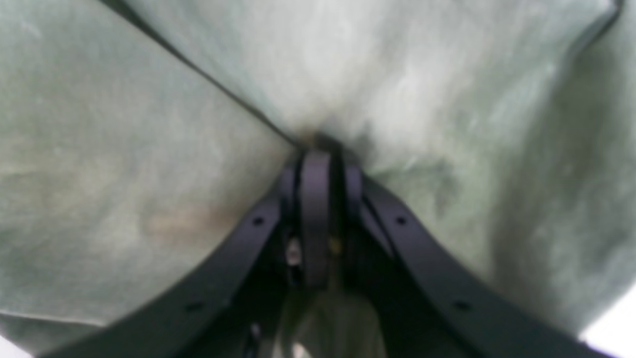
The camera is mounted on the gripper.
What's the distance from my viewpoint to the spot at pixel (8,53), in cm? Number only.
10.3
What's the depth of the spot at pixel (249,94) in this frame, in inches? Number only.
4.4
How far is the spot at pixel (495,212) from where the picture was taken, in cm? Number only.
11.7
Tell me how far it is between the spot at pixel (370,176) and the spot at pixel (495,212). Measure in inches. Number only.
1.9
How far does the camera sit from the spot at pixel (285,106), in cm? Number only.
11.1
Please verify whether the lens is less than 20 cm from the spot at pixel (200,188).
yes
